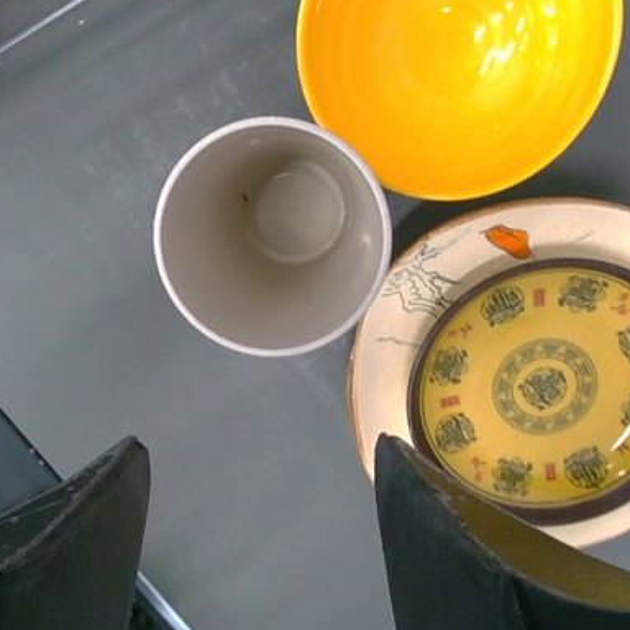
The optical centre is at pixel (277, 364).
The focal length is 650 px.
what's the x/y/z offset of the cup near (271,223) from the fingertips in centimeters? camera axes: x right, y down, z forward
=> (0.1, -9.9, 21.0)
